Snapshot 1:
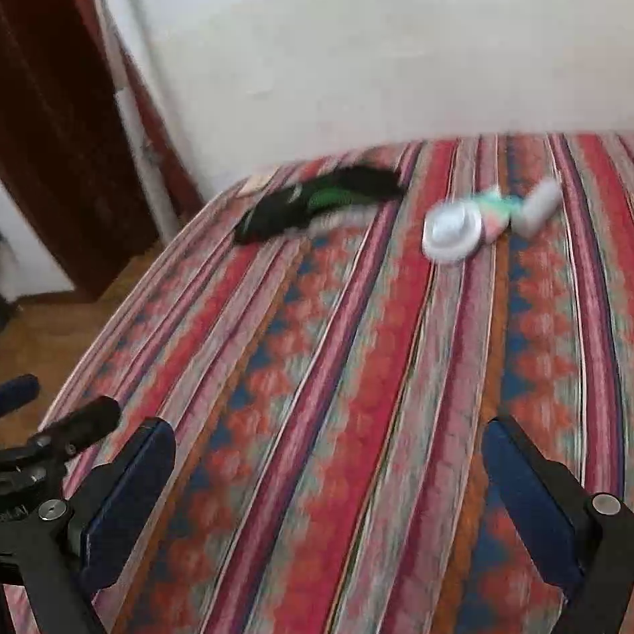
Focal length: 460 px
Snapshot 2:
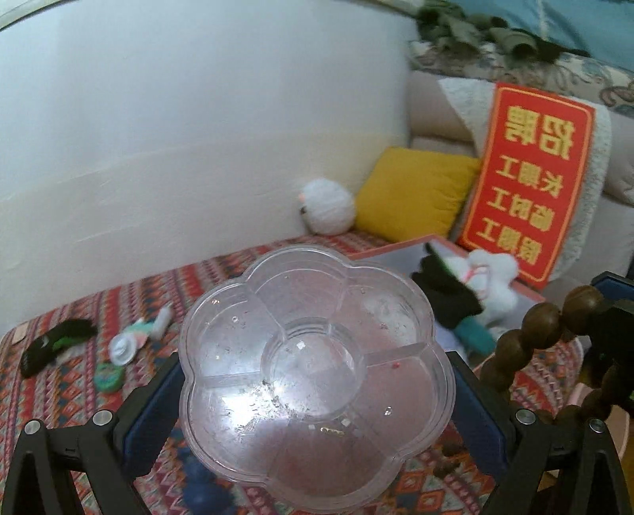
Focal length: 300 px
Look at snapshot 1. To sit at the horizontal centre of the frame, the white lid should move left.
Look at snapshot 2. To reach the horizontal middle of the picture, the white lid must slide right.
